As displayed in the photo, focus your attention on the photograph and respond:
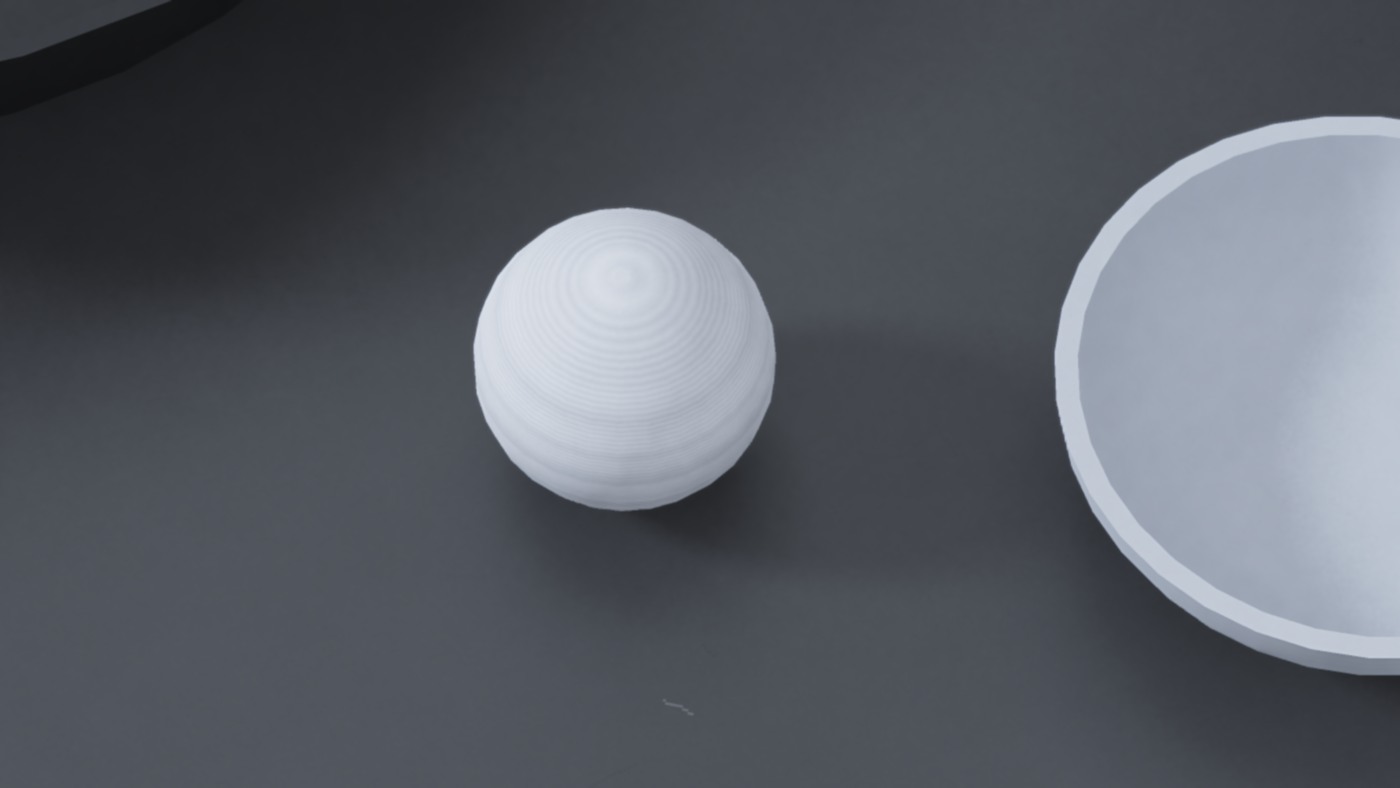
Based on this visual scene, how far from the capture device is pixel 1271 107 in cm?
68.6

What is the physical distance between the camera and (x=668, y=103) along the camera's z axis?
68.6 cm

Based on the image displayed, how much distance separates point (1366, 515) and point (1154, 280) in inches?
1.68

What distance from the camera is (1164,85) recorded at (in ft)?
2.26

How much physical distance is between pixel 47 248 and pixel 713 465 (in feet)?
0.35

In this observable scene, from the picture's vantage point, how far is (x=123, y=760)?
24.85 inches

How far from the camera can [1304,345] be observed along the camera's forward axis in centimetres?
66.0

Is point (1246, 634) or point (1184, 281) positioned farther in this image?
point (1184, 281)

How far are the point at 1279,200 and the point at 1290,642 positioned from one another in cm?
7.5

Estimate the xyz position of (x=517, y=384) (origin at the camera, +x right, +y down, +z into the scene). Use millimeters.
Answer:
(-24, -1, 626)

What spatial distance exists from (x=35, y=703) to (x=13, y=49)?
8.6 centimetres

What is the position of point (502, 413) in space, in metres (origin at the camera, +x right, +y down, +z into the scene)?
(-0.026, 0.003, 0.630)

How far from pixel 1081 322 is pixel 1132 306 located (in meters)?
0.02

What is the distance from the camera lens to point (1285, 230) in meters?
0.66

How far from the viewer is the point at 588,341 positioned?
2.037 ft

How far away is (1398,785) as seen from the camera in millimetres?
629

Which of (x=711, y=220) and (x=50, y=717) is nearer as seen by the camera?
(x=50, y=717)

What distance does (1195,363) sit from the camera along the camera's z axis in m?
0.66

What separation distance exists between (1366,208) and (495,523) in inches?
4.97

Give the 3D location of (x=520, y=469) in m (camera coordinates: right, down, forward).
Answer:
(-0.024, 0.010, 0.655)
